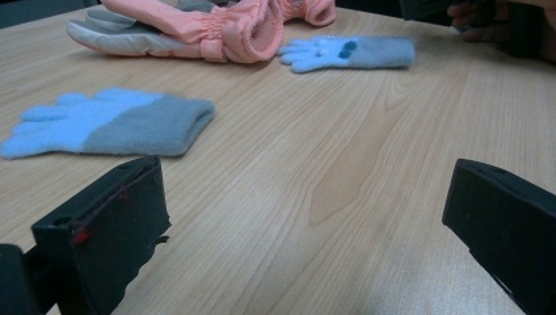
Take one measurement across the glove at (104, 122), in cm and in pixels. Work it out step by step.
True span ≈ 13.3 cm
Edges: (19, 124), (208, 121)
Span in the image = √((208 - 19)² + (124 - 121)²) = 189 px
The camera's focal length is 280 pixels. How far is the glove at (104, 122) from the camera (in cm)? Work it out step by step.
Depth = focal length · true span / span in the image = 280 · 13.3 / 189 = 19.7 cm
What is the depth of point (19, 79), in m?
0.263
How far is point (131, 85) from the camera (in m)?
0.252
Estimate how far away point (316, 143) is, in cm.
19.3
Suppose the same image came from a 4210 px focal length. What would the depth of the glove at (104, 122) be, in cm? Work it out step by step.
Depth = focal length · true span / span in the image = 4210 · 13.3 / 189 = 296.3 cm
